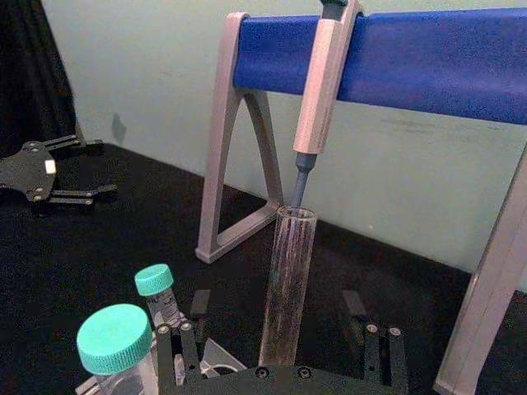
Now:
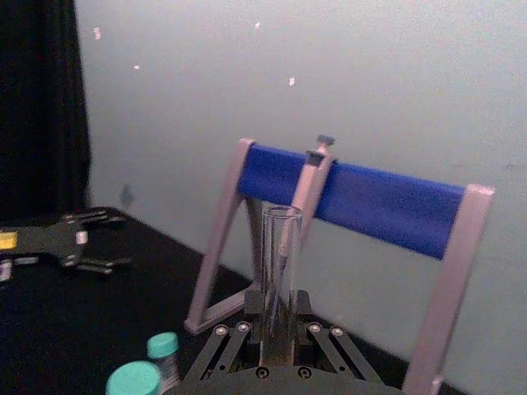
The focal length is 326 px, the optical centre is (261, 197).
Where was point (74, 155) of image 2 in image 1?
[51, 90]
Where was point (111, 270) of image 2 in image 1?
[92, 200]
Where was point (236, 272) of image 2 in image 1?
[247, 192]
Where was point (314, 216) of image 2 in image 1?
[336, 97]
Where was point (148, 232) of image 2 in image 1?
[146, 163]
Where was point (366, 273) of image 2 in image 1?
[401, 172]
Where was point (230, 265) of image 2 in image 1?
[239, 184]
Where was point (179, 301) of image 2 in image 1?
[186, 230]
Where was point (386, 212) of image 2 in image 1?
[443, 71]
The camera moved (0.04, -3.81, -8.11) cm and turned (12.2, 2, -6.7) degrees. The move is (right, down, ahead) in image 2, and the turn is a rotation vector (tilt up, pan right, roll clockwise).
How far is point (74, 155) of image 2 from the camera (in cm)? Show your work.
In image 1: (51, 90)
Lens distortion: small
Without the rotation = (51, 90) rotated by (-12.2, -2, 6.7) degrees = (56, 138)
Parallax in x = 56 - 74 = -18 px
Pixels from centre = 56 - 261 = -205 px
Depth = (focal length × move right - pixels from centre × move ahead) / parallax = (326 × 0.04 - (-205) × (-8.11)) / (-18) = (13.04 - 1662.55) / (-18) = -1649.51 / (-18) = 91.6 cm
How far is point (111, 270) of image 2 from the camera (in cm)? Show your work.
In image 1: (92, 200)
Lens distortion: small
Without the rotation = (92, 200) rotated by (-12.2, -2, 6.7) degrees = (71, 250)
Parallax in x = 71 - 111 = -40 px
Pixels from centre = 71 - 261 = -190 px
Depth = (focal length × move right - pixels from centre × move ahead) / parallax = (326 × 0.04 - (-190) × (-8.11)) / (-40) = (13.04 - 1540.9) / (-40) = -1527.86 / (-40) = 38.2 cm
